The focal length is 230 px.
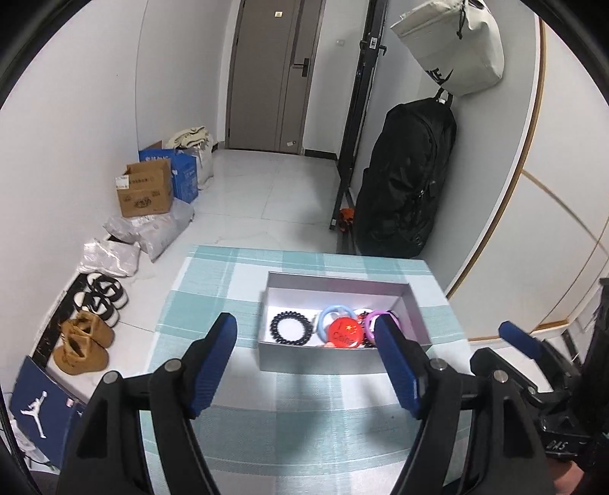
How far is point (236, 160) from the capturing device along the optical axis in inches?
78.34

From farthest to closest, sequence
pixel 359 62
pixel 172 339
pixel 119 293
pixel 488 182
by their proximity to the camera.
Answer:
pixel 359 62 → pixel 119 293 → pixel 488 182 → pixel 172 339

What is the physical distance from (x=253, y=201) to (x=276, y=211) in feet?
0.571

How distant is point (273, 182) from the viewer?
5.507 feet

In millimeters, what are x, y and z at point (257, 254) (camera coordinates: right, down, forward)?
(-77, -8, 383)

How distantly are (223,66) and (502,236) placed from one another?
2587 millimetres

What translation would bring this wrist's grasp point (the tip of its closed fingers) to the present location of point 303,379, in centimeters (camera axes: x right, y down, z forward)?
(-0.1, 9.6, 10.1)

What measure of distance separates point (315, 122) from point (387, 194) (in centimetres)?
204.1

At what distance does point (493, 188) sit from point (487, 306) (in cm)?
37.5

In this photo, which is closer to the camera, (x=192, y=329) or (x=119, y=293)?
(x=192, y=329)

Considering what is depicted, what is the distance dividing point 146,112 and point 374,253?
54.37 inches

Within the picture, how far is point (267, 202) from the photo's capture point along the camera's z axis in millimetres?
1418

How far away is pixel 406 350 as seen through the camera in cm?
8.1

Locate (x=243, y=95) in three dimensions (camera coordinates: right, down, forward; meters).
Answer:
(-0.619, -1.684, 1.911)

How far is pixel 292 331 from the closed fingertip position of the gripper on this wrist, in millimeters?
158

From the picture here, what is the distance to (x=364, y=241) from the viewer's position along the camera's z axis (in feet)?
2.057

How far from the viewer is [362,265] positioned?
399 mm

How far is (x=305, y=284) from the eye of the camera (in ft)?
0.922

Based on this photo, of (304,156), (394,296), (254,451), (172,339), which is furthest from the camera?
(304,156)

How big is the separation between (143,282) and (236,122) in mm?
2041

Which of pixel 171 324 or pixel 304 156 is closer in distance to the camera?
pixel 171 324

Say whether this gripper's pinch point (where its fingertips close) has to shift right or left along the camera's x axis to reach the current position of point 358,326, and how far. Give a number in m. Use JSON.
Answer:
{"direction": "right", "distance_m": 0.065}

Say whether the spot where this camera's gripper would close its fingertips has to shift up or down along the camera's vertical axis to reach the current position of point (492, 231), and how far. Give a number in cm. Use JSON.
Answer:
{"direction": "up", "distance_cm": 9.1}

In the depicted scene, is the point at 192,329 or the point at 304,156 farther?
the point at 304,156

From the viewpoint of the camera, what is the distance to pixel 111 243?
76.2 centimetres

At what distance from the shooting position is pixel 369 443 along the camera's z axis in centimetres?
17.7

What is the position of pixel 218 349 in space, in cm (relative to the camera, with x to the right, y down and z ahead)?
(-3.5, 3.7, 8.6)
